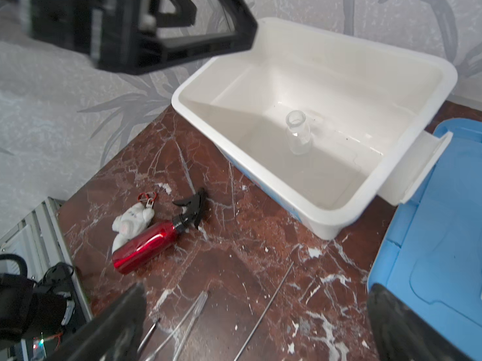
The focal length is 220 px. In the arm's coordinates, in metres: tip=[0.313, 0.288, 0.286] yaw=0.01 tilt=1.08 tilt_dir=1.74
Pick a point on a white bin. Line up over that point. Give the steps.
White bin: at (321, 37)
Spot straight below the gripper: (305, 314)
Offset right in the picture ≈ 0.085 m
Offset up in the picture ≈ 0.336 m
Picture right, in the arm's axes = (cos(yaw), sin(yaw)) = (cos(0.01), sin(0.01)) = (1.000, 0.010)
Picture up, in the arm's axes = (-sin(yaw), cos(yaw)) = (-0.010, 1.000)
Move = offset right × picture right + offset up × picture up = 0.085 × (1.000, 0.010) + 0.336 × (-0.010, 1.000) = (0.082, 0.337) m
Goal = tip + move = (0.313, 0.288) + (0.082, 0.337) = (0.395, 0.625) m
Distance to move = √(0.082² + 0.337²) = 0.347 m
Lined up before moving (within 0.02 m)? 0.347 ≥ 0.02, so no
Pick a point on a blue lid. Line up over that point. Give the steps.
Blue lid: at (473, 207)
Spot straight below the gripper: (305, 314)
Offset right in the picture ≈ 0.256 m
Offset up in the picture ≈ 0.119 m
Picture right, in the arm's axes = (cos(yaw), sin(yaw)) = (cos(0.01), sin(0.01)) = (1.000, 0.010)
Picture up, in the arm's axes = (-sin(yaw), cos(yaw)) = (-0.010, 1.000)
Move = offset right × picture right + offset up × picture up = 0.256 × (1.000, 0.010) + 0.119 × (-0.010, 1.000) = (0.255, 0.122) m
Goal = tip + move = (0.313, 0.288) + (0.255, 0.122) = (0.568, 0.410) m
Distance to move = √(0.255² + 0.122²) = 0.283 m
Lined up before moving (within 0.02 m)? 0.283 ≥ 0.02, so no
